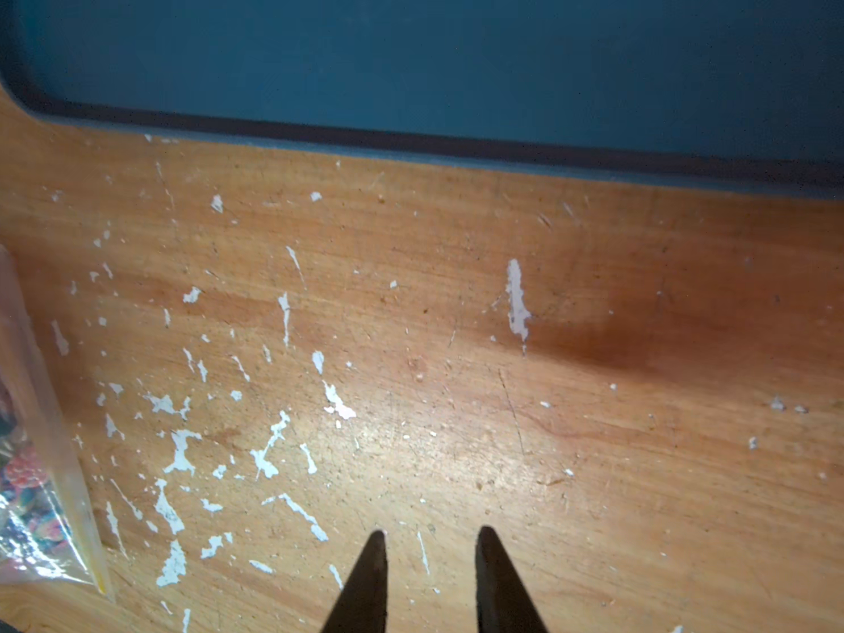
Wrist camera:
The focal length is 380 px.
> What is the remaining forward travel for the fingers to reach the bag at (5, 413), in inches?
4.4 inches
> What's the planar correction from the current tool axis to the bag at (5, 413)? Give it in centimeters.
Left 24.8 centimeters, down 4.9 centimeters
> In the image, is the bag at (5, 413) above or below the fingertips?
Above
